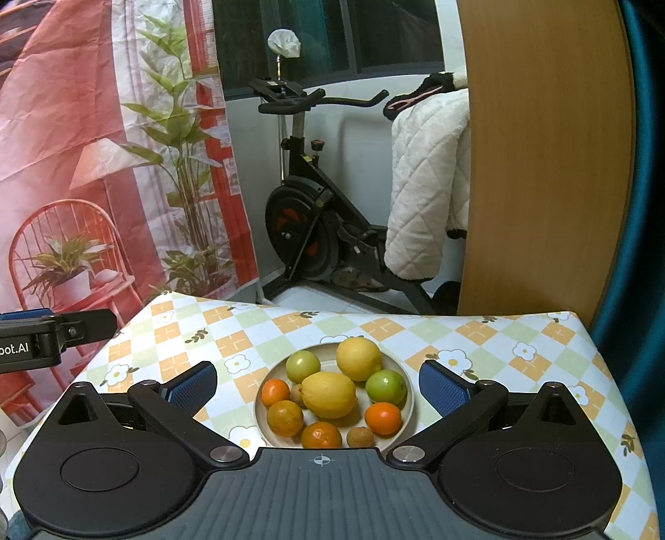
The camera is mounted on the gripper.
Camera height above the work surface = 32 cm
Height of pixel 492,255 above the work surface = 6 cm
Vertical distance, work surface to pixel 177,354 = 0 cm
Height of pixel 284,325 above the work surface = 0 cm
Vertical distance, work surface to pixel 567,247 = 12 cm
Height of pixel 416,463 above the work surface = 26 cm
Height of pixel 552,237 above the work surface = 13 cm
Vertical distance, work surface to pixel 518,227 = 13 cm
